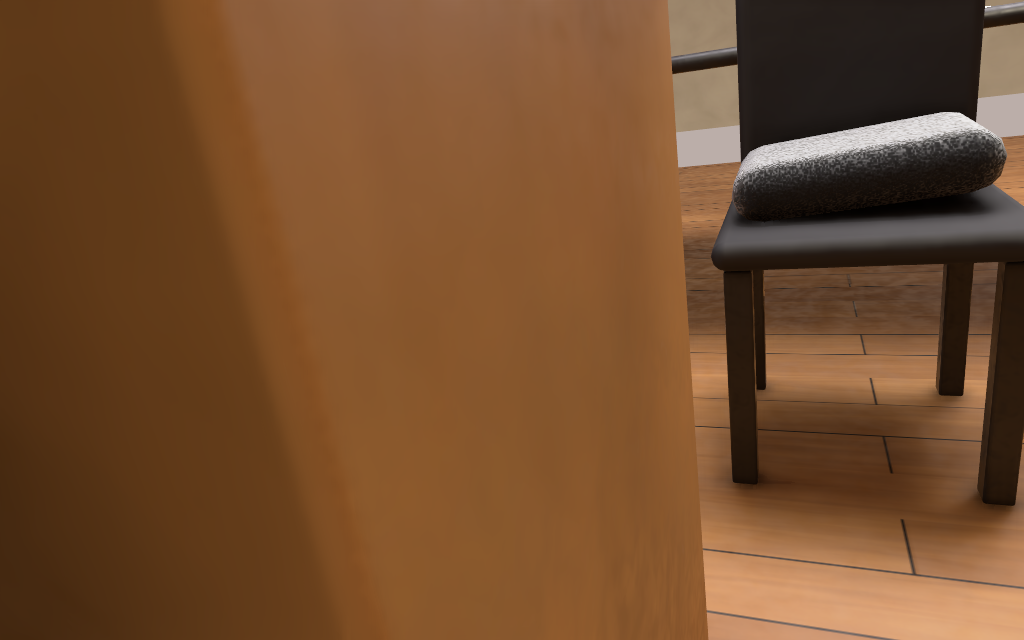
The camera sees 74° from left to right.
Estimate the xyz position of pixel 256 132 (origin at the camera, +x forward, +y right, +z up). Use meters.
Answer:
(0.135, -0.051, 0.037)

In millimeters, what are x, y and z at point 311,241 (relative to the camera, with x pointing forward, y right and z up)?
(149, -44, 17)

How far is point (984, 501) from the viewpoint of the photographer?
1.07 meters

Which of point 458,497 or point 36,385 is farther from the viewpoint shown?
point 458,497

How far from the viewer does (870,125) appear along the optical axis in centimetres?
130.8

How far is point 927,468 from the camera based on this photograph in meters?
1.18

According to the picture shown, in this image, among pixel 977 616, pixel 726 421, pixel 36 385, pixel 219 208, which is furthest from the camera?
pixel 726 421

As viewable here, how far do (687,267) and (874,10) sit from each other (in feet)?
4.37

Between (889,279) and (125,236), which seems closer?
(125,236)

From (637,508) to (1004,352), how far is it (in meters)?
0.83

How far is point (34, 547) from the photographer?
0.21 meters

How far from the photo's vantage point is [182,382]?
15.7cm

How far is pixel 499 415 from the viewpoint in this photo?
24.2cm

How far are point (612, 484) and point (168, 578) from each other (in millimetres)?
253

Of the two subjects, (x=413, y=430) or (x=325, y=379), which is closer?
(x=325, y=379)

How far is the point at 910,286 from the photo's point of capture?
2007 millimetres

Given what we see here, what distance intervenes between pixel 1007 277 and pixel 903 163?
22.1cm

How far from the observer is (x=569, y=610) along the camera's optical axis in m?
0.31

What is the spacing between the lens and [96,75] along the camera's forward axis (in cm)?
13.3

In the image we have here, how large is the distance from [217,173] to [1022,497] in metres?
1.32

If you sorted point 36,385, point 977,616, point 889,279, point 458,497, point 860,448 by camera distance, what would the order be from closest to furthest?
point 36,385 < point 458,497 < point 977,616 < point 860,448 < point 889,279

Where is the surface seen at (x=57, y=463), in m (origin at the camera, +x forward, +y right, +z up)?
(0.189, -0.127, -0.040)

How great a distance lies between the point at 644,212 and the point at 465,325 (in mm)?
290
